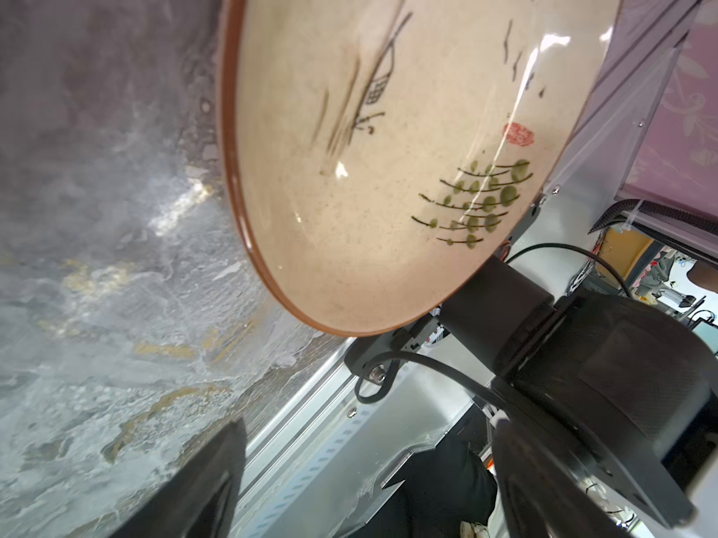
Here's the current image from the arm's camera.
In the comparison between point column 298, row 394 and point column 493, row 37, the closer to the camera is point column 493, row 37.
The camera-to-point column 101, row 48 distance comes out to 7cm.
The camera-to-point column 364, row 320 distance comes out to 14cm.
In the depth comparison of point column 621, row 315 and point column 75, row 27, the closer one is point column 75, row 27.
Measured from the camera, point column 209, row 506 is 8cm away.
